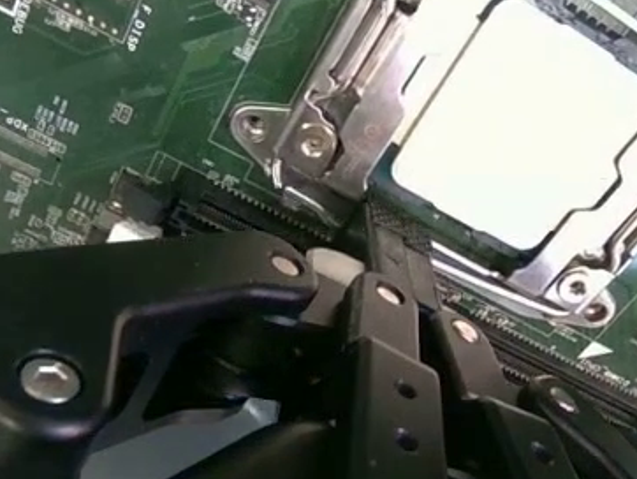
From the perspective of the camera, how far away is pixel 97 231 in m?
0.165

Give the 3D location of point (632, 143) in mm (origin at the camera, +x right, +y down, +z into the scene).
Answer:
(65, -20, 143)

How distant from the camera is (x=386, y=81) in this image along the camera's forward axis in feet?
0.458

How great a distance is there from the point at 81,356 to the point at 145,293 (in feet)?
0.054

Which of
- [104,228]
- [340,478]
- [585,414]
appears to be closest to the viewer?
[340,478]

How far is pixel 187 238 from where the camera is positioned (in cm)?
10.9

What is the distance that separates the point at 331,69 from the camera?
0.460ft

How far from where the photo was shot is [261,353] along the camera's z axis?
11.1 centimetres

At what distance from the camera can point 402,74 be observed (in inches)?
5.46

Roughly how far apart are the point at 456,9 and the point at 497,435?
0.079 metres

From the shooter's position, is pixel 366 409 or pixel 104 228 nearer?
pixel 366 409

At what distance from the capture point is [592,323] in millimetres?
171

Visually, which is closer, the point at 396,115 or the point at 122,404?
the point at 122,404

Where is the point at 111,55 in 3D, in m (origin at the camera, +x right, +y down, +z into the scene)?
(-0.042, -0.038, 0.146)

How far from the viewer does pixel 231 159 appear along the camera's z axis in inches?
6.14

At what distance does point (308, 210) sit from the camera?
0.159 meters

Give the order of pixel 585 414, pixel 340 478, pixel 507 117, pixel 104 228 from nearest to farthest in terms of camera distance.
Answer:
pixel 340 478, pixel 585 414, pixel 507 117, pixel 104 228

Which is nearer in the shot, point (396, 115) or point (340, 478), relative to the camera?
point (340, 478)

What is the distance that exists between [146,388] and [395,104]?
0.249 ft

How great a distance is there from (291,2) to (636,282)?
0.104 m

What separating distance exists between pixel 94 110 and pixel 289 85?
0.139 feet

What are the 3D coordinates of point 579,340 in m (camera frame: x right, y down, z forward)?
(0.067, 0.026, 0.176)
